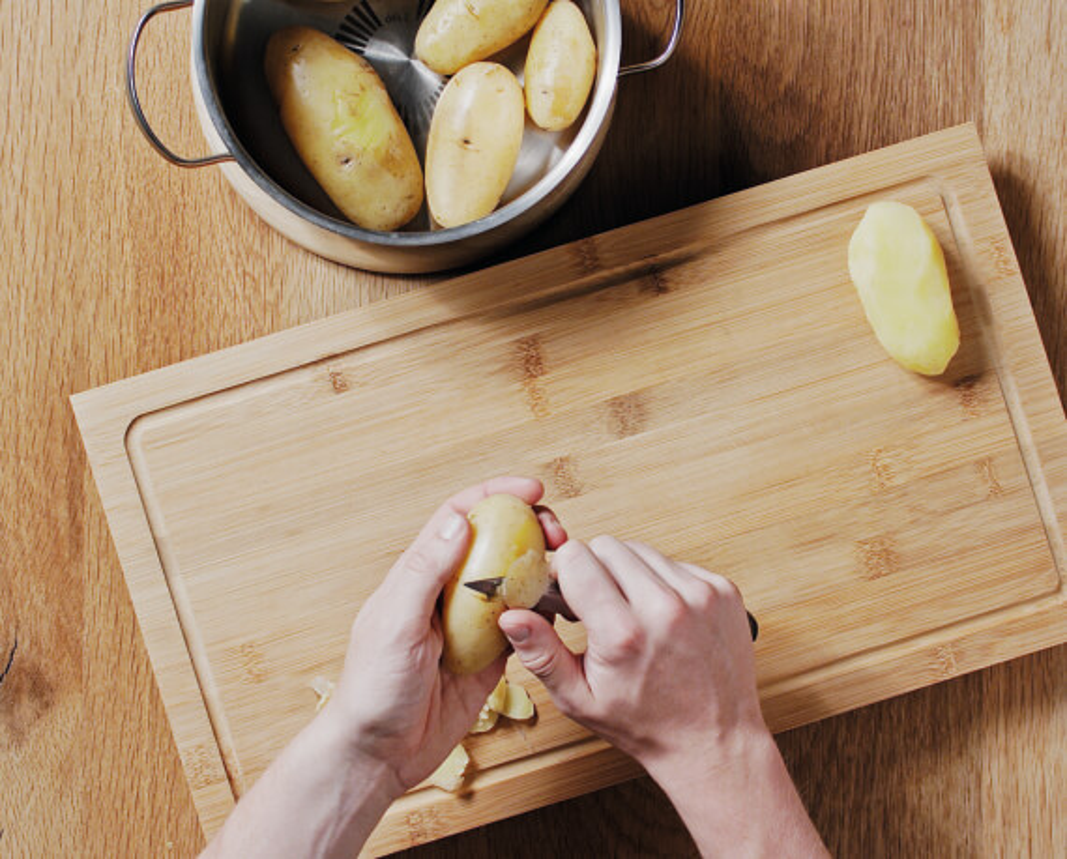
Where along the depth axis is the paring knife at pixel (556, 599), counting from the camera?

It's 0.749 m away.

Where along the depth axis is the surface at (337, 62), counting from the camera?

It's 0.774 m away.

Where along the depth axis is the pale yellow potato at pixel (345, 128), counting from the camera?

It's 0.767 m away.

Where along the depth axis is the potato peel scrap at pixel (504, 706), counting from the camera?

It's 0.815 m away.

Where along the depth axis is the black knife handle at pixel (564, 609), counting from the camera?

It's 0.756 m away.

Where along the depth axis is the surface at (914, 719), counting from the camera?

It's 0.883 m away.

